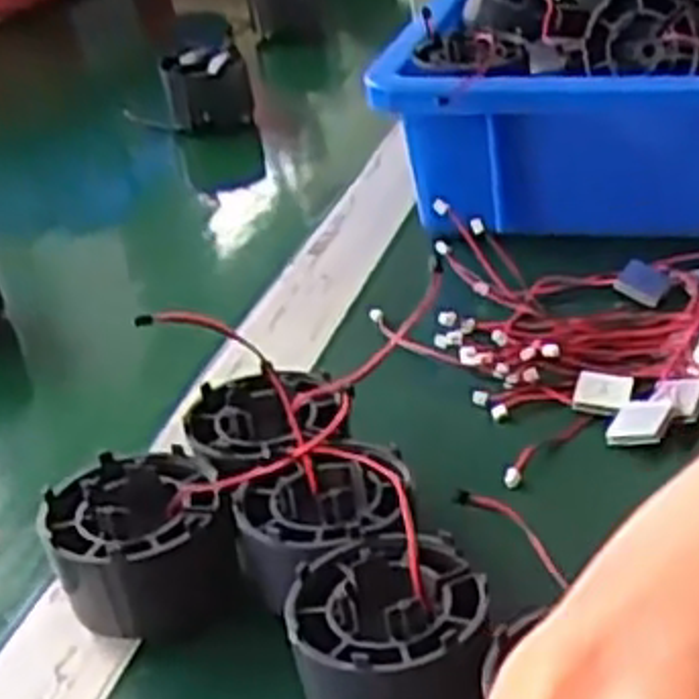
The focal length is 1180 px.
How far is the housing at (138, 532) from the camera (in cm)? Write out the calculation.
Opposite edges: (42, 539), (235, 539)
Actual span: about 5.8 cm
Apparent span = 235 - 42 = 193 px
Depth = focal length * actual span / apparent span = 1180 * 5.8 / 193 = 35.5 cm
